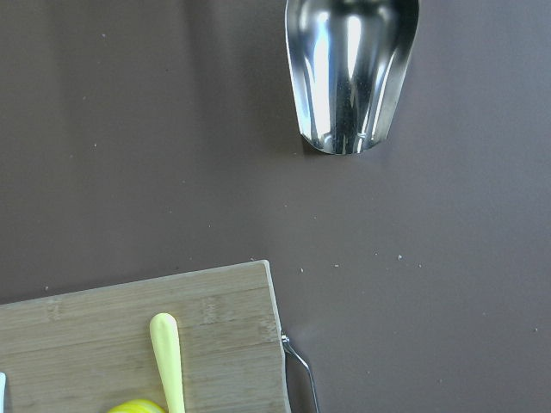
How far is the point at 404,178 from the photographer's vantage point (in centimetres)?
32.5

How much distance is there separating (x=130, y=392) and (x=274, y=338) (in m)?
0.130

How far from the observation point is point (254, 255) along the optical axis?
33.7 cm

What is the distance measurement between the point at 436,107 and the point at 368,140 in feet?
0.203

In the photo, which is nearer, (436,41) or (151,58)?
(436,41)

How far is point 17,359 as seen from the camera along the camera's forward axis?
13.39 inches

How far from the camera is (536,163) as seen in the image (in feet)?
1.034

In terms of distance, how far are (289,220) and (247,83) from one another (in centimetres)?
12.1

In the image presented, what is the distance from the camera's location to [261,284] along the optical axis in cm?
32.1

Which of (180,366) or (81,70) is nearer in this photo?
(180,366)

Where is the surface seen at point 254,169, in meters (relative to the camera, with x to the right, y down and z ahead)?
(-0.019, -0.030, 0.336)

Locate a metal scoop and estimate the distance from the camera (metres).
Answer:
(349, 70), 0.310 metres

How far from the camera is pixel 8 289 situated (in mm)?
359

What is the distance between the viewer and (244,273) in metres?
0.323

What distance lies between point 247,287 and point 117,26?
0.825 feet

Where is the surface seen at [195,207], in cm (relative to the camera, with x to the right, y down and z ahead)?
(-6.9, 0.2, 34.1)

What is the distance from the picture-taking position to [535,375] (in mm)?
317

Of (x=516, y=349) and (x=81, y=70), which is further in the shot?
(x=81, y=70)
